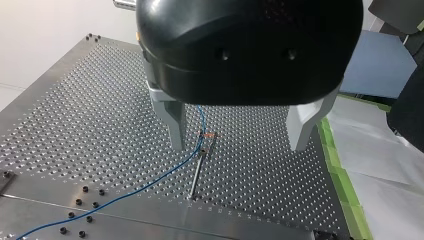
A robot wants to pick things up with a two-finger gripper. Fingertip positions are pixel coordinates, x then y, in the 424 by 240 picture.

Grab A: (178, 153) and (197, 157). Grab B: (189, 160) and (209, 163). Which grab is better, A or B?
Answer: B

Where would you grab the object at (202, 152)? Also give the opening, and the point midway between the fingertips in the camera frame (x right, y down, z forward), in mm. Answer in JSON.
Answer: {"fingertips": [[190, 162], [208, 166]], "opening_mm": 33, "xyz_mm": [-30, 66, 569]}

